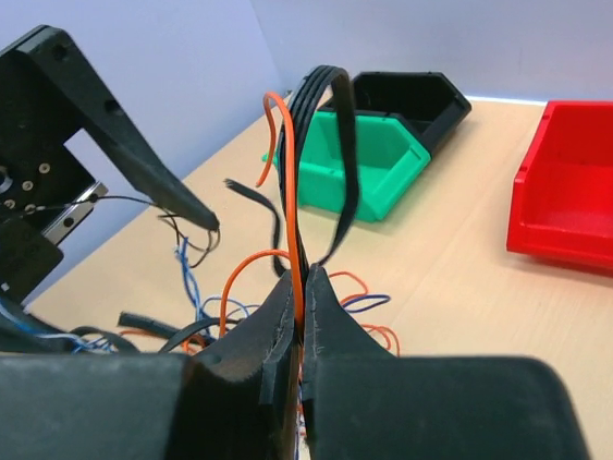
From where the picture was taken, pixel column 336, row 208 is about 21.4 inches away.
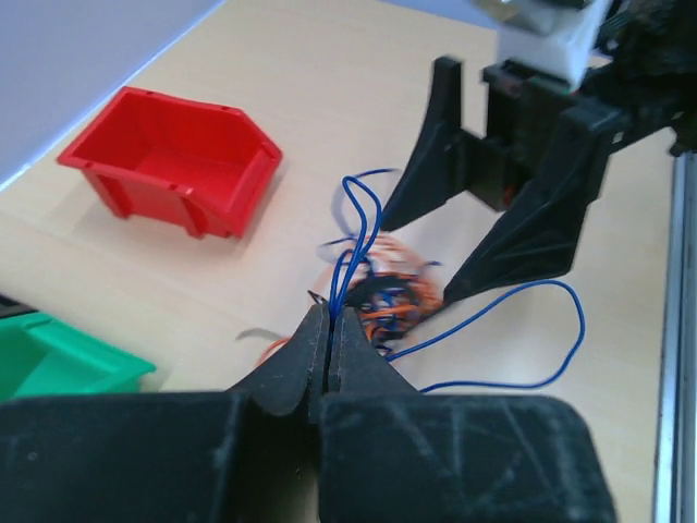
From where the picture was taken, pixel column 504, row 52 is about 9.6 inches away.
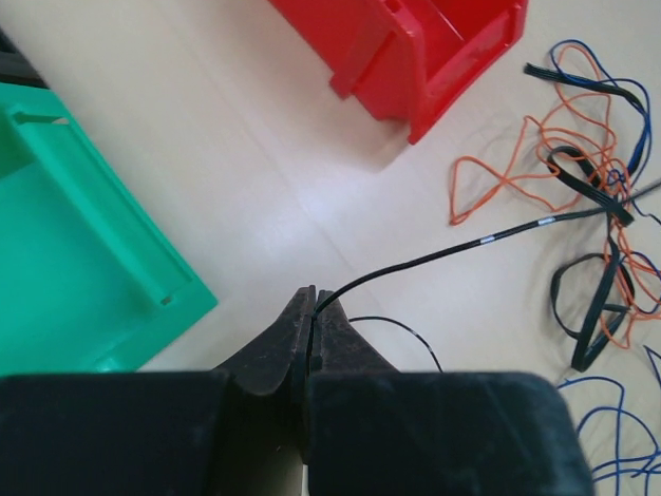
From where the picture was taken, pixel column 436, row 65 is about 11.2 inches away.
